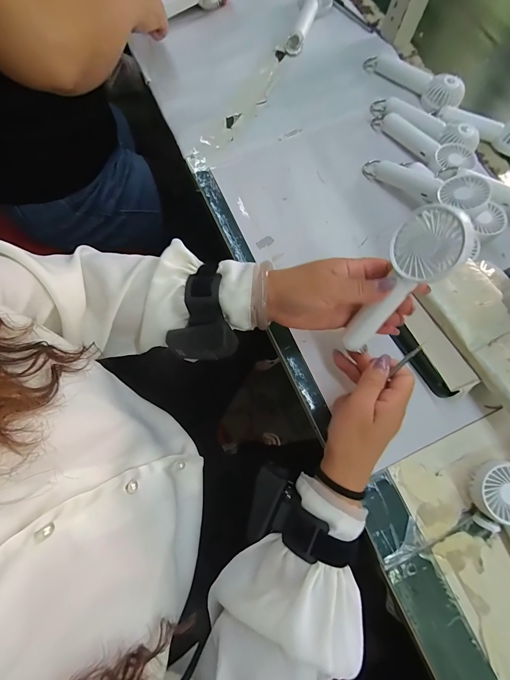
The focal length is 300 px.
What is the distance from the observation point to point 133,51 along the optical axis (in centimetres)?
45.3

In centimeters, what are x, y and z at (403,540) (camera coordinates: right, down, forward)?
(15.2, 20.6, 31.2)

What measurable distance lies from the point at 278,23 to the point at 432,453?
2.346ft

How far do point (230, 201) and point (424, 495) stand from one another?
42.6 centimetres

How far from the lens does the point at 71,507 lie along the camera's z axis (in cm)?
19.4

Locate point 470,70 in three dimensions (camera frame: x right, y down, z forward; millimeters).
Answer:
(613, -767, 865)

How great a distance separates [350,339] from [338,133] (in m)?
0.354

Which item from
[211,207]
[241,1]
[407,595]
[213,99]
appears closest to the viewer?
[407,595]

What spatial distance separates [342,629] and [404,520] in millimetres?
128

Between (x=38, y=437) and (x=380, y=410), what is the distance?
0.258 m

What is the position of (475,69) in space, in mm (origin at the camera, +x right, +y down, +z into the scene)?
(623, -764, 858)

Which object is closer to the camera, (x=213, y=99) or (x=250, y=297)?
(x=250, y=297)

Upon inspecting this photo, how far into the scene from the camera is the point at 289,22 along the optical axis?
1.714ft

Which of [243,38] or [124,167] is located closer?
[243,38]

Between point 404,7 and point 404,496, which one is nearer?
point 404,496

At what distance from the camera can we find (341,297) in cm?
26.7

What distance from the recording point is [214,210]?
0.418 metres

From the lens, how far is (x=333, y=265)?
0.280 metres

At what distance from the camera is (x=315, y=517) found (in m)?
0.262

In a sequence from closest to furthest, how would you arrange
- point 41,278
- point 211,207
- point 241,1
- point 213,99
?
point 41,278 < point 211,207 < point 213,99 < point 241,1

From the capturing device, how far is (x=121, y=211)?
605 millimetres

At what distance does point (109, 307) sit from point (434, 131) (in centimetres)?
50.8

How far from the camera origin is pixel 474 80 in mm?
871
